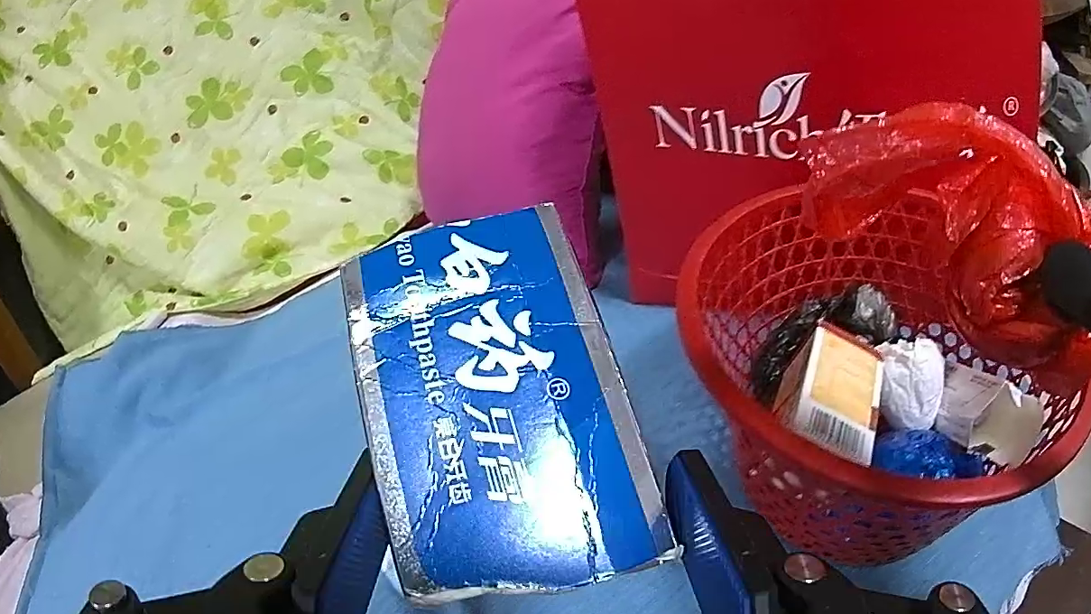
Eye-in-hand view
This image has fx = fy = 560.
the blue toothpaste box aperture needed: 5 centimetres.
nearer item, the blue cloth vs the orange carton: The orange carton.
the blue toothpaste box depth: 11 centimetres.
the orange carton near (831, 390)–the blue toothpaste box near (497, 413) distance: 21 centimetres.
